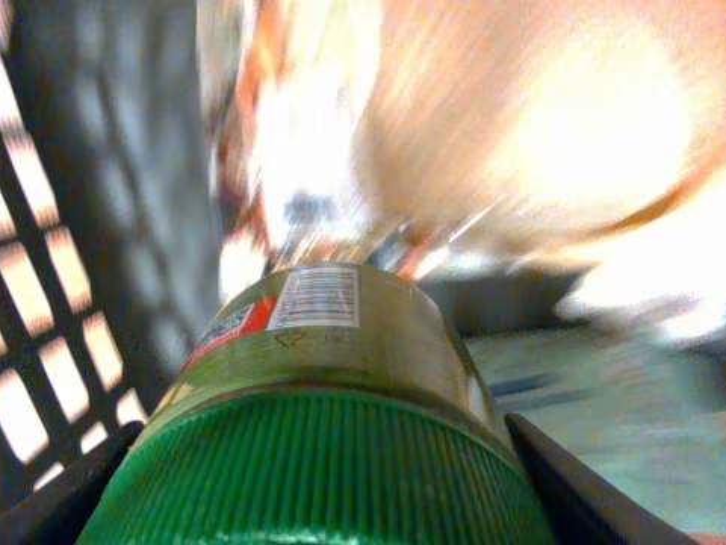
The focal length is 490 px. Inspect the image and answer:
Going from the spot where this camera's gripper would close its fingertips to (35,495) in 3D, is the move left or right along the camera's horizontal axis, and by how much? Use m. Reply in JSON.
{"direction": "left", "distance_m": 0.037}

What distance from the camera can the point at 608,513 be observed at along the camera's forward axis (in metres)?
0.07

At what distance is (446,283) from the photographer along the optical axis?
0.620ft

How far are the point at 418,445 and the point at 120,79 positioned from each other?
0.17 m

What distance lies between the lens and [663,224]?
0.17 meters

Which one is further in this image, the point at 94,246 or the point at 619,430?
the point at 94,246

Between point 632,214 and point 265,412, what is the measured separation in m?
0.15

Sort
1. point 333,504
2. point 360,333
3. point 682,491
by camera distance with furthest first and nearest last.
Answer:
point 682,491
point 360,333
point 333,504

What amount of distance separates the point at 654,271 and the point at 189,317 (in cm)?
17.7

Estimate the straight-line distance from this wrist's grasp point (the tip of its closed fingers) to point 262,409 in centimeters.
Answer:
3.2

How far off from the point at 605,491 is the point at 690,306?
0.14 meters

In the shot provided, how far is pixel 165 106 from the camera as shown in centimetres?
17.9

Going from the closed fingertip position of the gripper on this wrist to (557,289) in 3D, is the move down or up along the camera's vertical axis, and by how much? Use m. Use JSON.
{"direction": "up", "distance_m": 0.027}

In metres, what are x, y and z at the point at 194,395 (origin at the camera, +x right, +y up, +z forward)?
(-0.026, -0.019, 0.074)

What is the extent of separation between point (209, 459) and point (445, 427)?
3.3cm

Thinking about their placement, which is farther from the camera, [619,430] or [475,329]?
[475,329]

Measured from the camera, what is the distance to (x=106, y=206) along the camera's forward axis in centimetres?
18.9

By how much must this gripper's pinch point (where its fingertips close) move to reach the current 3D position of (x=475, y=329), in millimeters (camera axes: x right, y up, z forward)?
(52, 11, 103)

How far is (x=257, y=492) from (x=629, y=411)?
14.5 centimetres

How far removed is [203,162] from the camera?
185 millimetres

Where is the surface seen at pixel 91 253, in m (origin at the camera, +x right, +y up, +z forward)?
(-0.108, 0.007, 0.186)

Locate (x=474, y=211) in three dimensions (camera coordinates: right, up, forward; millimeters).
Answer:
(37, 20, 168)

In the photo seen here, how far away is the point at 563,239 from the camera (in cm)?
17.3

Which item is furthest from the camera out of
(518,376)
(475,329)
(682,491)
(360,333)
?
(475,329)

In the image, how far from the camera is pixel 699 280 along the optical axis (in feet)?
0.59

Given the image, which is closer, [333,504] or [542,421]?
[333,504]

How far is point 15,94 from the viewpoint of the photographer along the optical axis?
0.569 ft
